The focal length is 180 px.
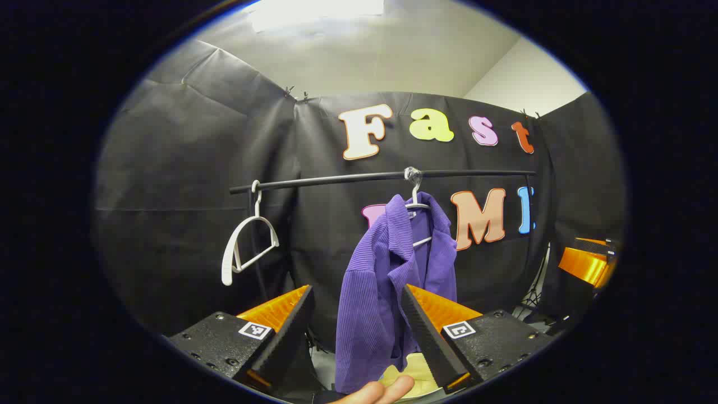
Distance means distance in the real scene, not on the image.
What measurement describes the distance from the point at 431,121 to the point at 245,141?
2.645 feet

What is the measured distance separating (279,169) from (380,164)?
41.6 cm

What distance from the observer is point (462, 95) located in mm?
1400

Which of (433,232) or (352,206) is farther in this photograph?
(352,206)

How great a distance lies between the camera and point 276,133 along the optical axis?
0.649m

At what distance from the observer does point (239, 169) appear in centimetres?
45.8

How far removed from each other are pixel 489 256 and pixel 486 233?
0.134m

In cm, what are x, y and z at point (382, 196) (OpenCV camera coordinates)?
(10.1, -4.0, 74.5)

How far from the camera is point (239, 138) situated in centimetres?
45.1

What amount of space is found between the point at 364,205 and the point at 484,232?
56.5 centimetres

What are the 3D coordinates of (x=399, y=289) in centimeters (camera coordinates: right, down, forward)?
(5.8, 13.3, 22.1)

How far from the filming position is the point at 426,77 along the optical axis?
4.147ft

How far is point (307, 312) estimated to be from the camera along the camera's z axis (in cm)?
11.3

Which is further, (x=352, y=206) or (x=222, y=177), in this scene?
(x=352, y=206)

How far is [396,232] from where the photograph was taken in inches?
10.35

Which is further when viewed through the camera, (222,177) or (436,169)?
(436,169)

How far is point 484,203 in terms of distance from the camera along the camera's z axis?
26.15 inches
